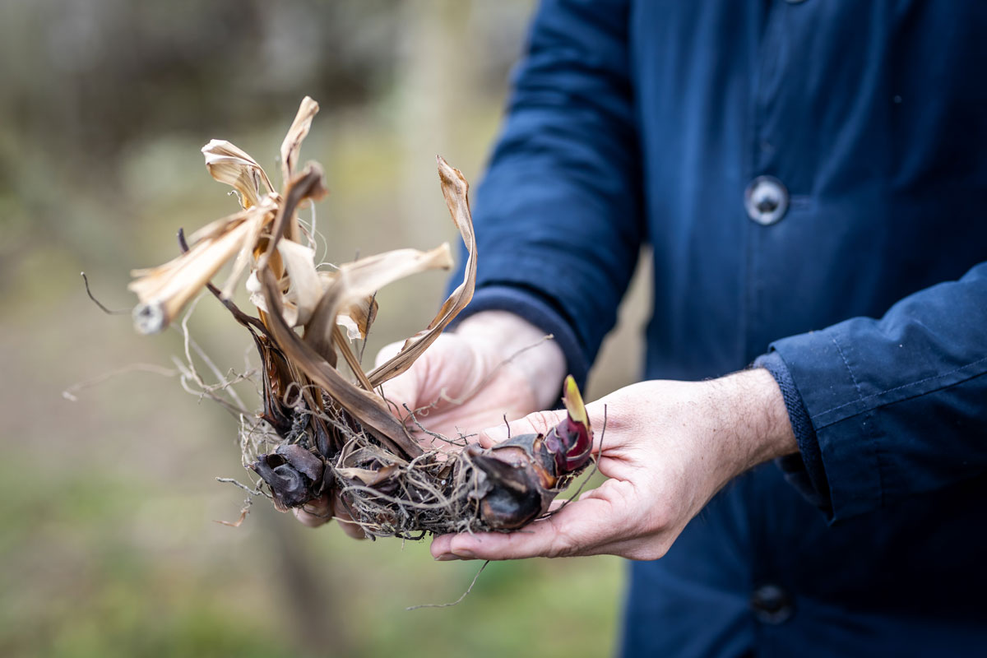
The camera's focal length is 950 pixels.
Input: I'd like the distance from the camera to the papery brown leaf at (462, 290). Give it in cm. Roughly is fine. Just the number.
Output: 53
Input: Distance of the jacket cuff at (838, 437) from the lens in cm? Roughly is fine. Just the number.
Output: 50
